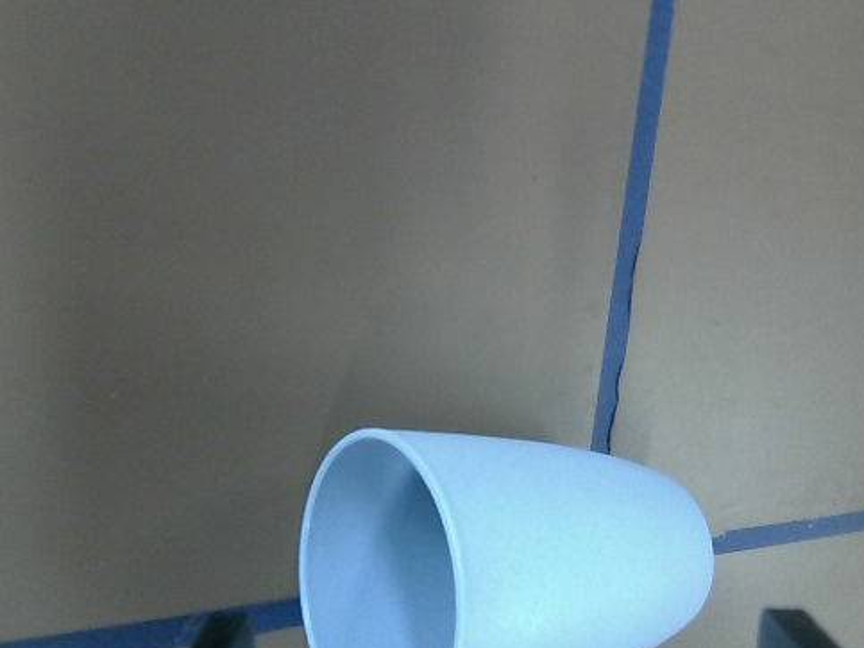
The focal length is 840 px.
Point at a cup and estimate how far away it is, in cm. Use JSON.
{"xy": [483, 573], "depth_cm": 17.4}
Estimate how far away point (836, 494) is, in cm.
35.8
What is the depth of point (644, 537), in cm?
21.6
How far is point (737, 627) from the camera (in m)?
0.35
